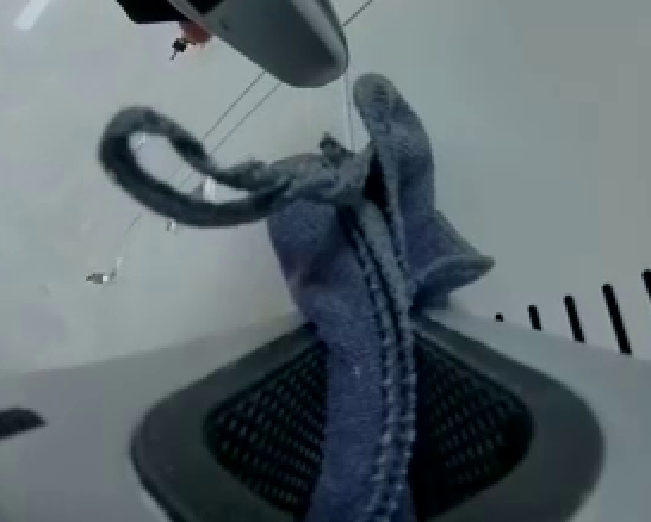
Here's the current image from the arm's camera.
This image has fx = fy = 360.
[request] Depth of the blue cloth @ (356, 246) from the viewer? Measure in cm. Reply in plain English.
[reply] In camera coordinates, the blue cloth @ (356, 246) has a depth of 9.4 centimeters.
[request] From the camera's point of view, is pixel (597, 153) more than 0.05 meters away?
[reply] yes
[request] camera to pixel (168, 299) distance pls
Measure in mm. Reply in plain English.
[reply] The distance from the camera to pixel (168, 299) is 370 millimeters.
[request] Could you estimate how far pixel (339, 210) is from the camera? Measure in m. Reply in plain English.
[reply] Looking through the camera, pixel (339, 210) is about 0.098 meters away.
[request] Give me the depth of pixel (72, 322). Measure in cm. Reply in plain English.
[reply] In this image, the depth of pixel (72, 322) is roughly 88.5 centimeters.
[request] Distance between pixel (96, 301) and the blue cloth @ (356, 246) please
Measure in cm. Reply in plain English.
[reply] The distance separating pixel (96, 301) and the blue cloth @ (356, 246) is roughly 90.4 centimeters.
